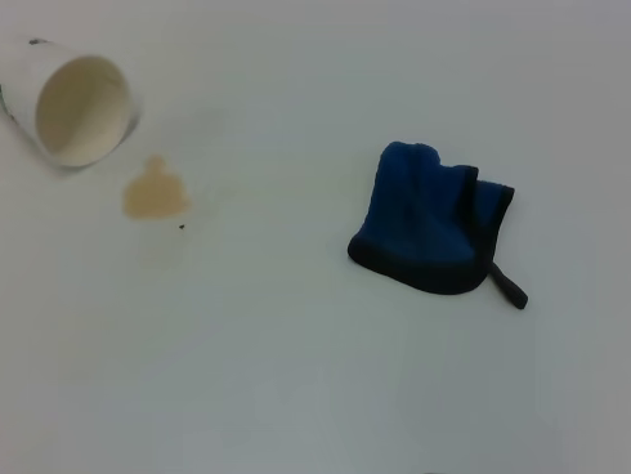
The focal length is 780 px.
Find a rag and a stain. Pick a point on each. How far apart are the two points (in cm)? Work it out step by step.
Rag: at (430, 219), depth ≈ 57.7 cm
Stain: at (156, 195), depth ≈ 62.0 cm
Offset in the image plane ≈ 21.1 cm
Depth offset = 62.0 - 57.7 = 4.3 cm
Straight-line distance = √(offset in the image plane² + depth offset²) = √(21.1² + 4.3²) = 21.5 cm
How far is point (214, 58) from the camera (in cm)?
70.4
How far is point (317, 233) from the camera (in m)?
0.59
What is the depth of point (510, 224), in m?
0.59
